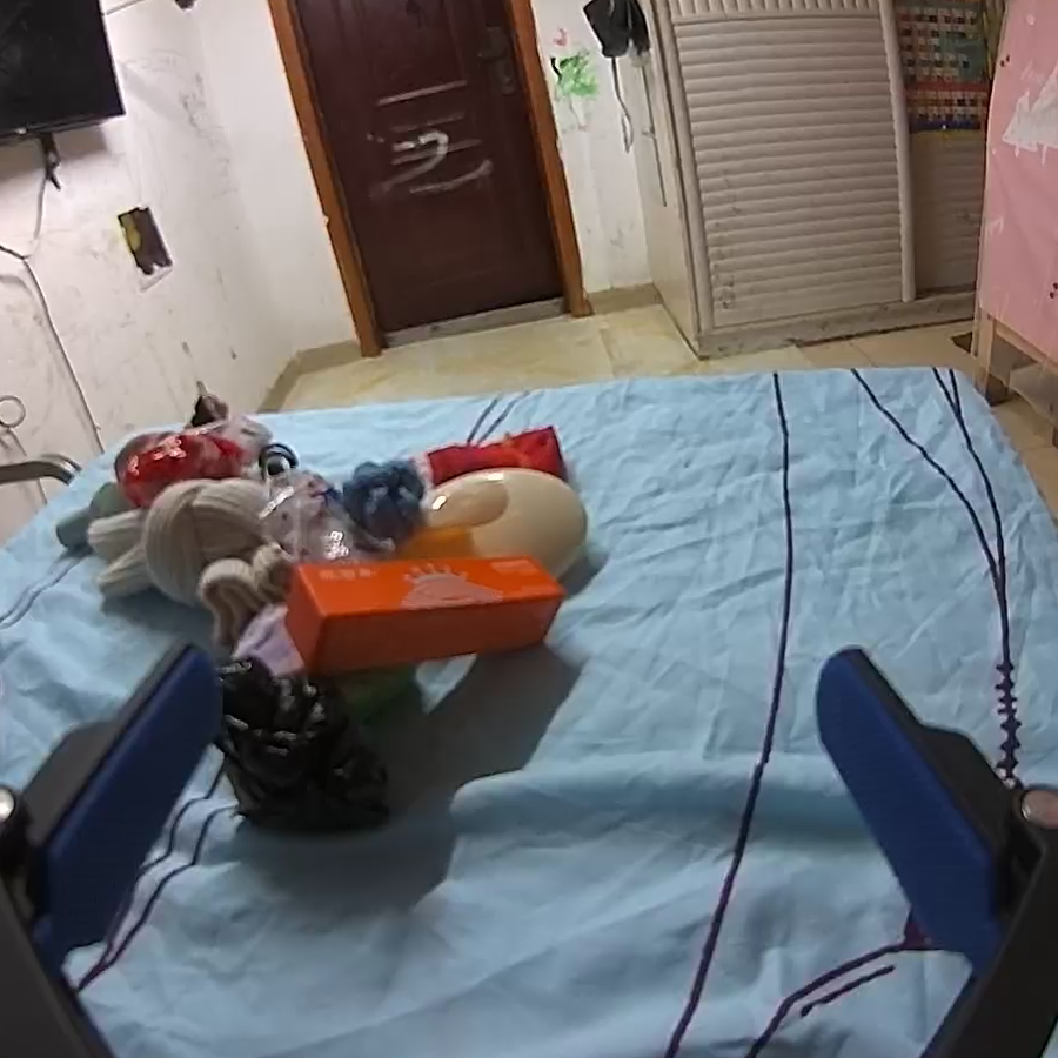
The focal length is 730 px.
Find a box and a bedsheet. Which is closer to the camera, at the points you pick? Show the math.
Box: pixel (355, 617), depth: about 19.9 cm
Bedsheet: pixel (622, 903), depth: about 15.7 cm
Compare the depths: 15.7 < 19.9
Answer: bedsheet
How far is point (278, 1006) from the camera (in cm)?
13.9
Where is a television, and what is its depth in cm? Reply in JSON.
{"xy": [15, 28], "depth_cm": 106.9}
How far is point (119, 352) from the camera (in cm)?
159.2
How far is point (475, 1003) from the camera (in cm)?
13.8
